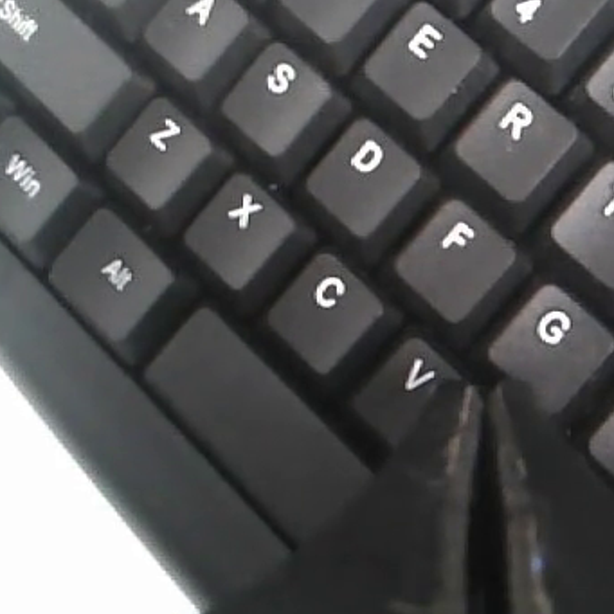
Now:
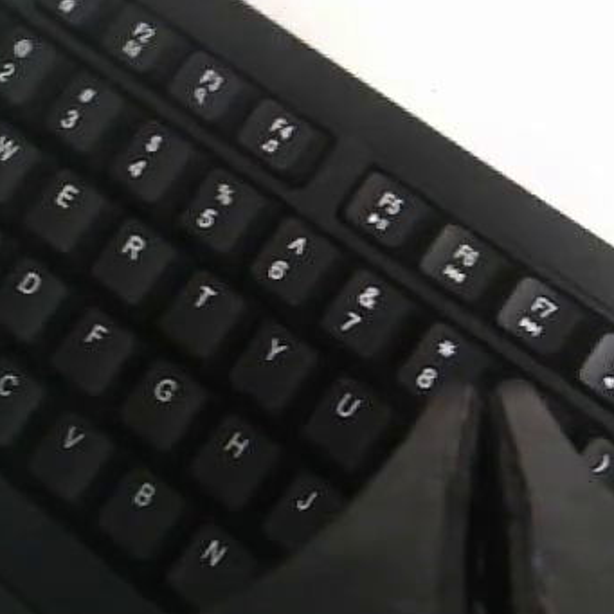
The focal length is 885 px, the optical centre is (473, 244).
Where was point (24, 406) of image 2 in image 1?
[348, 323]
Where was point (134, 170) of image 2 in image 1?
[524, 12]
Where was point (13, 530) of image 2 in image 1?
[320, 489]
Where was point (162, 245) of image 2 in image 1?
[560, 123]
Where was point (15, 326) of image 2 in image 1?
[343, 214]
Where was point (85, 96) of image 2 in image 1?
out of view
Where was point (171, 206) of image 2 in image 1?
[573, 68]
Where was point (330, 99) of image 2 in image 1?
out of view
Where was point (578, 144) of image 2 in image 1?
out of view
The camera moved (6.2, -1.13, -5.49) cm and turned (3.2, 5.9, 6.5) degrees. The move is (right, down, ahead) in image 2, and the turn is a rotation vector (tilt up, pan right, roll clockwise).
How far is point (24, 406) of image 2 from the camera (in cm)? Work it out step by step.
Same point in image 1: (348, 323)
Lens distortion: small
Corrected for the turn = (348, 323) rotated by (-3.2, -5.9, -6.5) degrees = (265, 394)
Shift in x = 265 - 24 = 241 px
Pixels from centre = 265 - 473 = -208 px
Depth = (focal length * move right - pixels from centre * move ahead) / shift = (885 * 6.2 - (-208) * (-5.49)) / 241 = (5487 - 1141.92) / 241 = 4345.08 / 241 = 18.0 cm
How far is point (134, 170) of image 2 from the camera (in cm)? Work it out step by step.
Same point in image 1: (524, 12)
Lens distortion: small
Corrected for the turn = (524, 12) rotated by (-3.2, -5.9, -6.5) degrees = (409, 65)
Shift in x = 409 - 134 = 275 px
Pixels from centre = 409 - 473 = -64 px
Depth = (focal length * move right - pixels from centre * move ahead) / shift = (885 * 6.2 - (-64) * (-5.49)) / 275 = (5487 - 351.36) / 275 = 5135.64 / 275 = 18.7 cm
